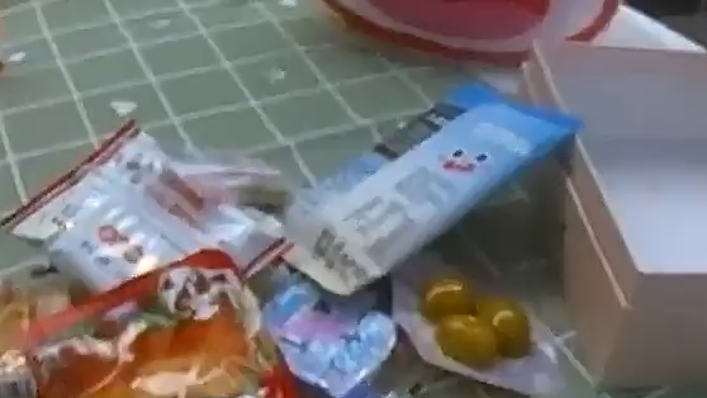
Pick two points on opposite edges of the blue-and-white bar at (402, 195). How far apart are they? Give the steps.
Real size ~ 14.4 cm
Endpoints: (290, 266), (541, 108)
Size in the image = sqrt((541 - 290)**2 + (266 - 108)**2) = 297 px
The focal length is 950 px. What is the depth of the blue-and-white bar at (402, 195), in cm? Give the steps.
Distance = focal length * real size / size in the image = 950 * 14.4 / 297 = 46.1 cm
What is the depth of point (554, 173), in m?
0.469
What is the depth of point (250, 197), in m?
0.444
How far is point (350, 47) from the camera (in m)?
0.613
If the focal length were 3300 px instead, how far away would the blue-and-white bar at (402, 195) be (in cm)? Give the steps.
Distance = focal length * real size / size in the image = 3300 * 14.4 / 297 = 160.0 cm
